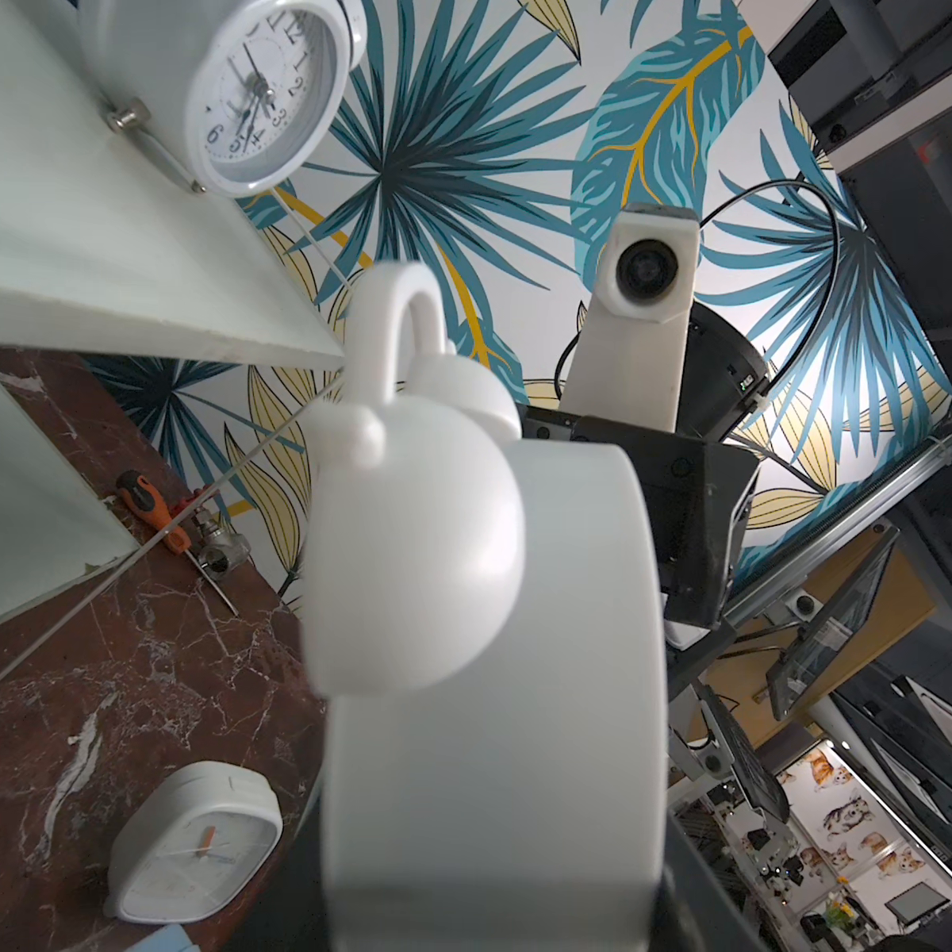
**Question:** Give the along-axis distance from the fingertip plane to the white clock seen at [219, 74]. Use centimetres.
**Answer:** Roughly 15.3 cm.

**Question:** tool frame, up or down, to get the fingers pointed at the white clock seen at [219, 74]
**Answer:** Up.

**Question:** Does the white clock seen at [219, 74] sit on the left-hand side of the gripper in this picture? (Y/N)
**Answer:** Y

